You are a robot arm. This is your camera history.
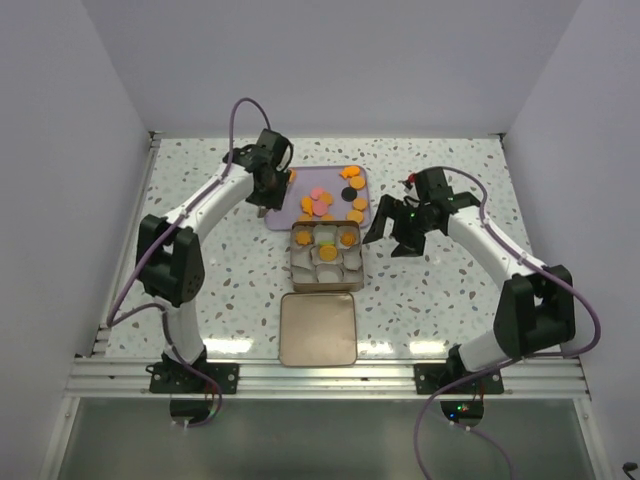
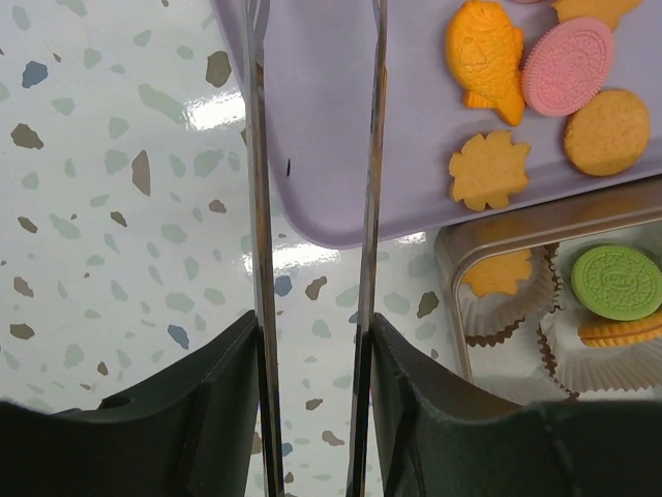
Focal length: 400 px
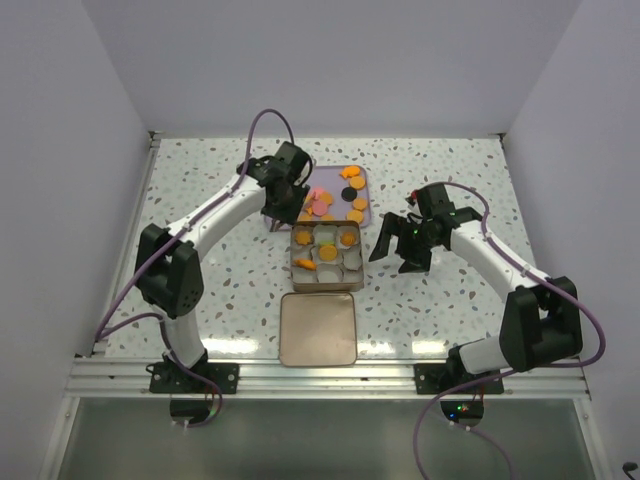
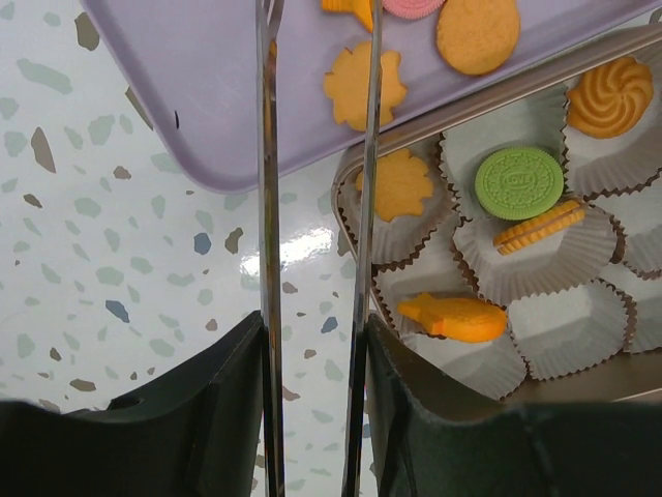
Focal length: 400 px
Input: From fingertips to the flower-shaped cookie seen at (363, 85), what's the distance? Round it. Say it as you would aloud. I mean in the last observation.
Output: thirteen centimetres
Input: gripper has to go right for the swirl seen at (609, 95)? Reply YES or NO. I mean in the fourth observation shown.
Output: YES
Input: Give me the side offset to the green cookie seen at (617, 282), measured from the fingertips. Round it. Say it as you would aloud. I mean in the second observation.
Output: sixteen centimetres to the right
